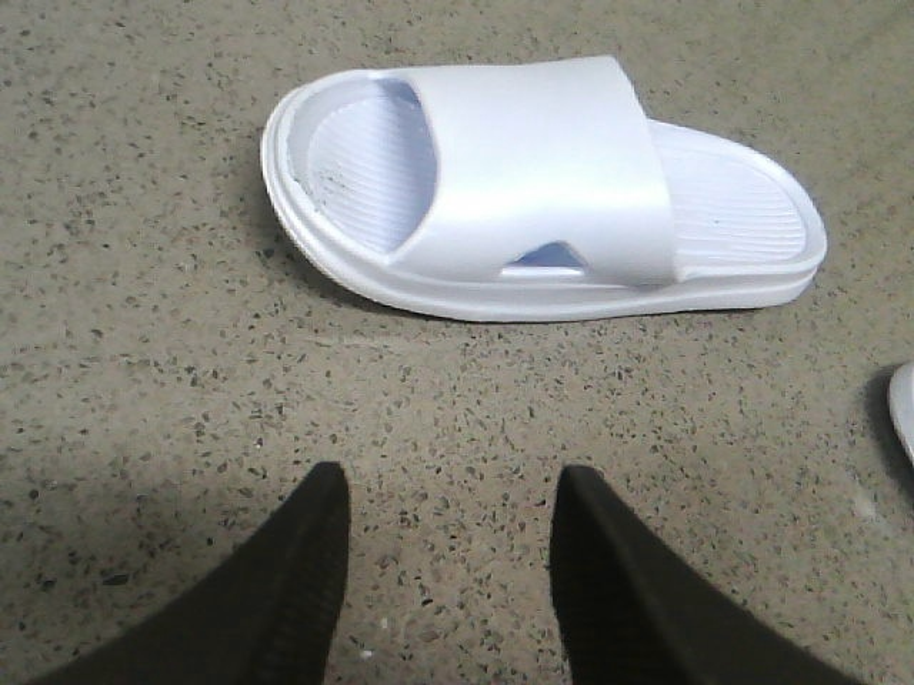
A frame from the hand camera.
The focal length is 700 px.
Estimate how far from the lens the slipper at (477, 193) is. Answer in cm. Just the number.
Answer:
21.3
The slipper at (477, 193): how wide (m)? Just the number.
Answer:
0.090
